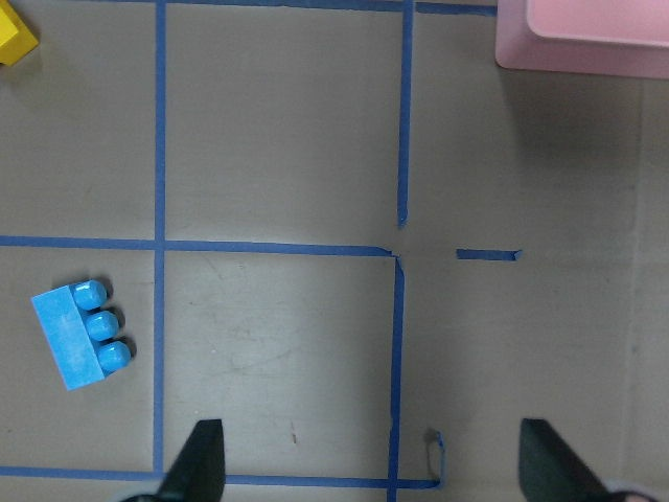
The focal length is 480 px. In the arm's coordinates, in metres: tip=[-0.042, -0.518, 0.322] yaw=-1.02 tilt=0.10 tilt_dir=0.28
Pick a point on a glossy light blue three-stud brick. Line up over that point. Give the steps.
Glossy light blue three-stud brick: pixel (79, 329)
Where the gripper would land: (343, 304)
Gap right in the image ≈ -0.250 m
Gap up in the image ≈ -0.015 m
Image right, in the arm's axes = (cos(yaw), sin(yaw)) = (cos(-1.02), sin(-1.02)) = (0.523, -0.852)
Image up, in the arm's axes = (-sin(yaw), cos(yaw)) = (0.852, 0.523)
Move = gap right × image right + gap up × image up = -0.250 × (0.523, -0.852) + (-0.015) × (0.852, 0.523) = (-0.144, 0.205) m
Goal = tip + move = (-0.042, -0.518) + (-0.144, 0.205) = (-0.186, -0.313) m
Distance to move = √((-0.144)² + 0.205²) = 0.251 m
Lined up before moving (within 0.02 m)? 0.251 ≥ 0.02, so no
